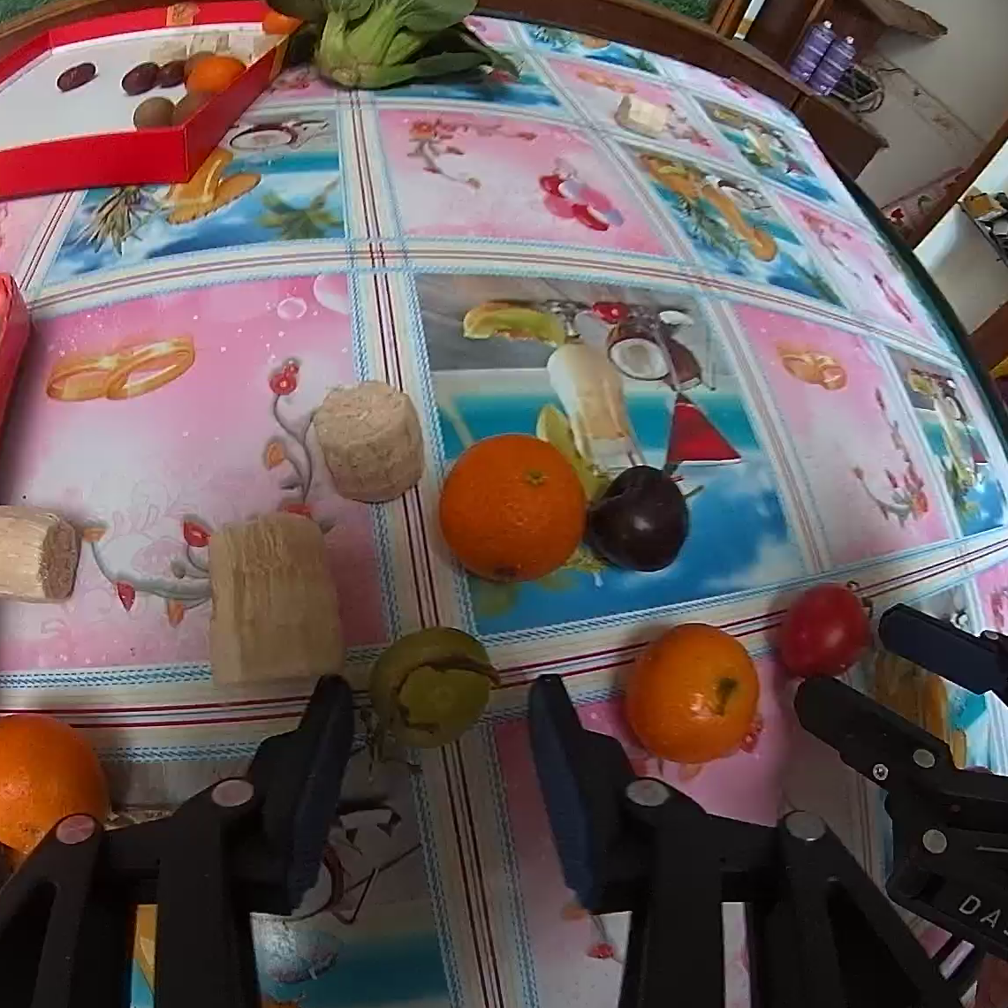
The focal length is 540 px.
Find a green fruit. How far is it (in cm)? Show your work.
Position in the image: (433, 680)
Endpoints: (376, 714), (488, 659)
Size in pixels = sqrt((488 - 376)^2 + (714 - 659)^2) = 125 px
True size: about 2.6 cm
Distance from the camera = focal length * true size / size in pixels = 540 * 2.6 / 125 = 11.2 cm
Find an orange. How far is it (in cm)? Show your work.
Position in the image: (511, 509)
Endpoints: (502, 434), (523, 580)
Size in pixels = sqrt((523 - 502)^2 + (580 - 434)^2) = 148 px
True size: about 3.4 cm
Distance from the camera = focal length * true size / size in pixels = 540 * 3.4 / 148 = 12.4 cm
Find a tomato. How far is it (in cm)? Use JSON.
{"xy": [826, 632], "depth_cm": 12.9}
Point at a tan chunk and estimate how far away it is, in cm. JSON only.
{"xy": [21, 553], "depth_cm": 10.3}
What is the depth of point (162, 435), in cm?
14.1
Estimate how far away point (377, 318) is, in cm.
16.5
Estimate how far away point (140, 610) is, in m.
0.124
